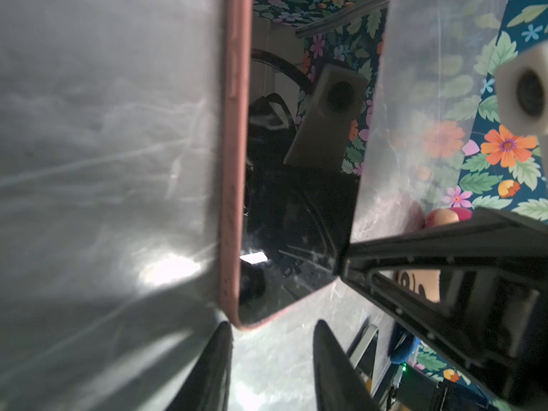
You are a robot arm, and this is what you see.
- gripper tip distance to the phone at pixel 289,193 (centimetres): 5.3
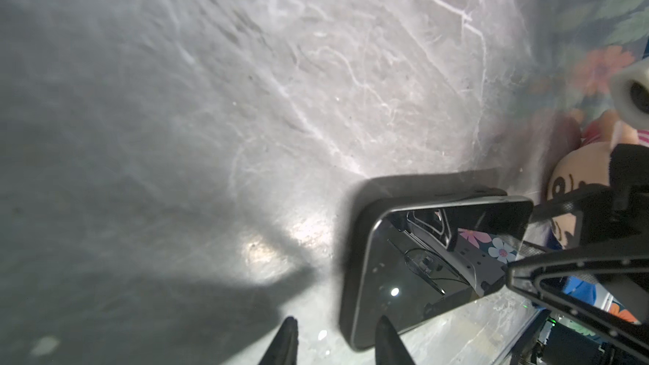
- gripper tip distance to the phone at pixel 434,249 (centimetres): 6.7
